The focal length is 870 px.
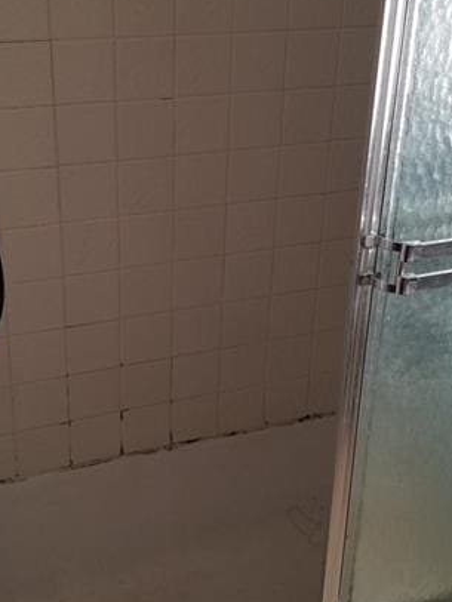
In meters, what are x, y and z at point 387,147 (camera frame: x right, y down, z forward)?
(0.19, -0.18, 1.02)

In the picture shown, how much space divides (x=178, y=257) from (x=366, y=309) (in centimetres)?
67

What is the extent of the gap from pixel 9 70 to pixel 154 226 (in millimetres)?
402

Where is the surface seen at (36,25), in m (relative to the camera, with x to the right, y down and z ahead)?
(-0.32, -0.46, 1.44)

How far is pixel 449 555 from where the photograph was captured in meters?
1.40

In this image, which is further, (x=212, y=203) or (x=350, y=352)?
(x=212, y=203)

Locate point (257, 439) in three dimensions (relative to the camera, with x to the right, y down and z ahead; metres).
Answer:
(0.07, 0.31, 1.95)

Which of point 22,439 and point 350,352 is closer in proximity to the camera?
point 350,352

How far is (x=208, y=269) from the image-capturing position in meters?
1.76

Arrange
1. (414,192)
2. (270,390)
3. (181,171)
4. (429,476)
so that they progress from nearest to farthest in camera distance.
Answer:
(414,192) → (429,476) → (181,171) → (270,390)

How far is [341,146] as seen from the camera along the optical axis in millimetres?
1776

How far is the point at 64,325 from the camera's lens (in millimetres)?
1676

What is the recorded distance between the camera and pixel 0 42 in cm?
142

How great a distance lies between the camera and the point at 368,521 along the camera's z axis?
129 cm

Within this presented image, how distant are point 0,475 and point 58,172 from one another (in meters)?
0.63

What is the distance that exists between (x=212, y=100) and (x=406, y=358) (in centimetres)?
69

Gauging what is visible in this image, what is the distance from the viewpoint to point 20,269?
5.22ft

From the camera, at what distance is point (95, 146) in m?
1.56

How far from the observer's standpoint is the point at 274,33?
5.33 ft

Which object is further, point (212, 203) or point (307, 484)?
point (307, 484)

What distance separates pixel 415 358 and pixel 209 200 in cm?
65

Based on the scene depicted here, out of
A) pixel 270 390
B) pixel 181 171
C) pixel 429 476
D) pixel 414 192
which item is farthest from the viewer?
pixel 270 390

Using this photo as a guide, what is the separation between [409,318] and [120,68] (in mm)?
716
